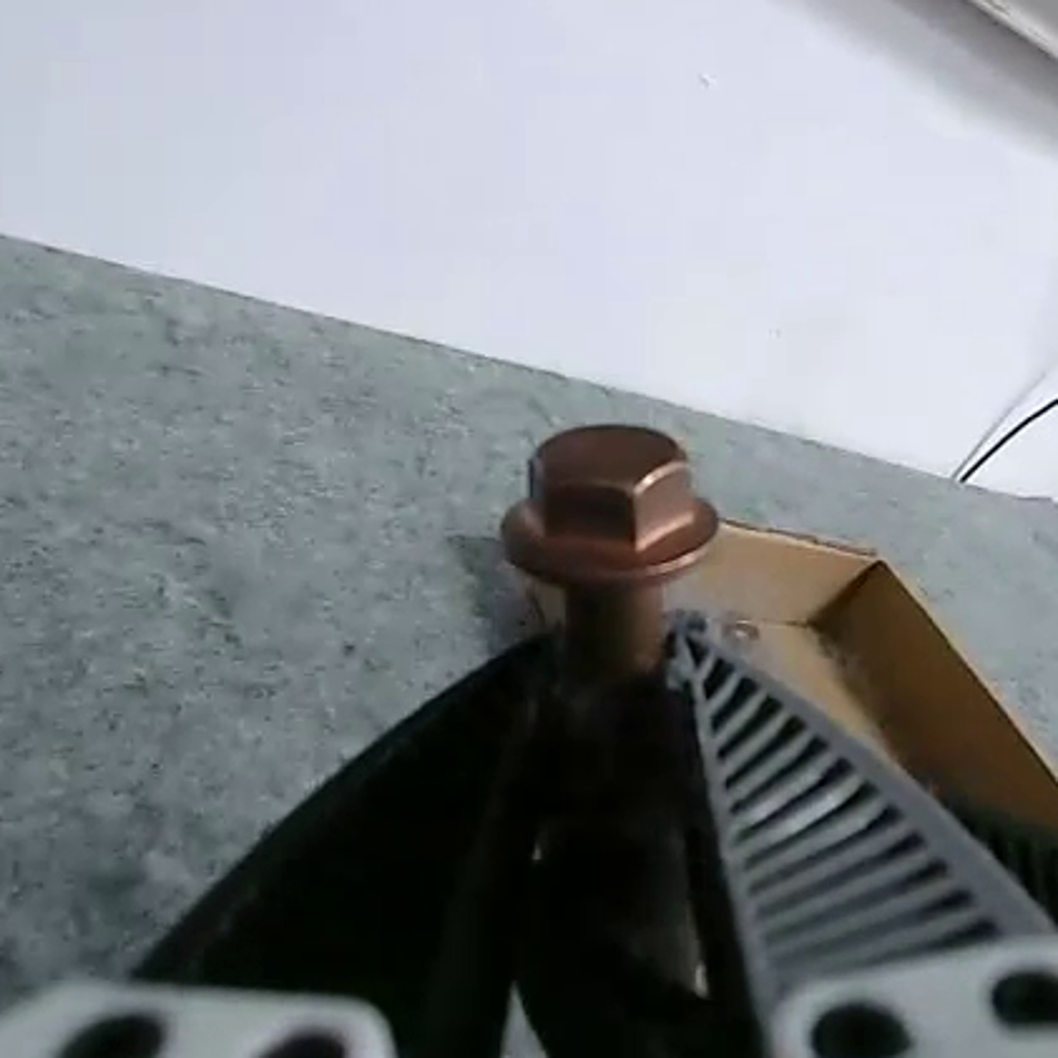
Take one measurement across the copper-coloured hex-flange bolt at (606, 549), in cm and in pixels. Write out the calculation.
Physical span ≈ 1.9 cm
Opposite edges: (548, 579), (703, 501)
Span in pixels = √((703 - 548)² + (579 - 501)²) = 174 px
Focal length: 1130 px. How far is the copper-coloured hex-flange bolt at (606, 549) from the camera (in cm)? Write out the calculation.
Depth = focal length × physical span / span in pixels = 1130 × 1.9 / 174 = 12.3 cm
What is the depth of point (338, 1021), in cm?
7.4
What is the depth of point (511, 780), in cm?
10.8
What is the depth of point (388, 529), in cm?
37.7
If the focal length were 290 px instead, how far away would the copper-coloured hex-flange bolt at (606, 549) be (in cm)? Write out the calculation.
Depth = focal length × physical span / span in pixels = 290 × 1.9 / 174 = 3.2 cm
